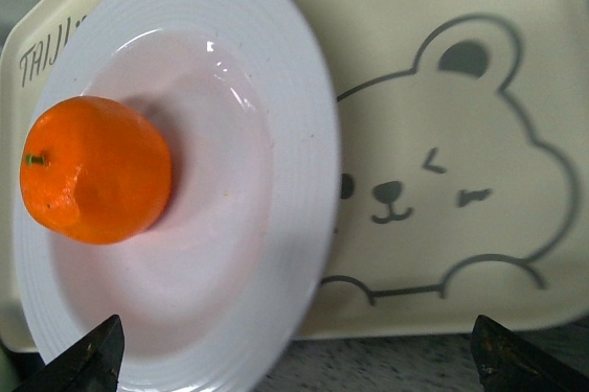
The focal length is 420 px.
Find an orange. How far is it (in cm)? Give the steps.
Position in the image: (94, 169)
Edge pixels: (82, 240), (111, 100)
Apparent size = sqrt((111 - 82)^2 + (240 - 100)^2) = 143 px
True size: about 6.7 cm
Depth = focal length * true size / apparent size = 420 * 6.7 / 143 = 19.7 cm
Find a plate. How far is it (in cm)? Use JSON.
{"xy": [216, 55], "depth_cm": 19.8}
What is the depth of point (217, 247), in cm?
19.4
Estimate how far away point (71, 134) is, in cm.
17.7
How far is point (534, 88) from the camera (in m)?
0.130
